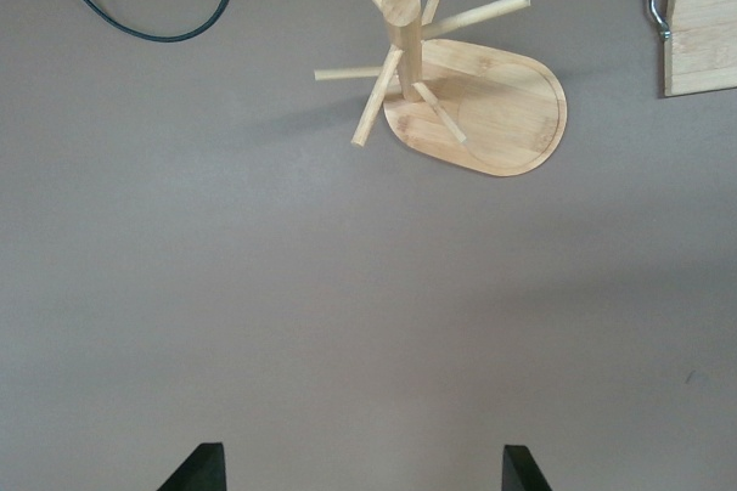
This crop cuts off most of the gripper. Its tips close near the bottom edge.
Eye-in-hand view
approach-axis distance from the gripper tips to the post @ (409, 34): 169 millimeters
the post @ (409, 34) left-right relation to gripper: Right
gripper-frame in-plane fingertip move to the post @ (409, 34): 21 millimeters right; 222 millimeters up
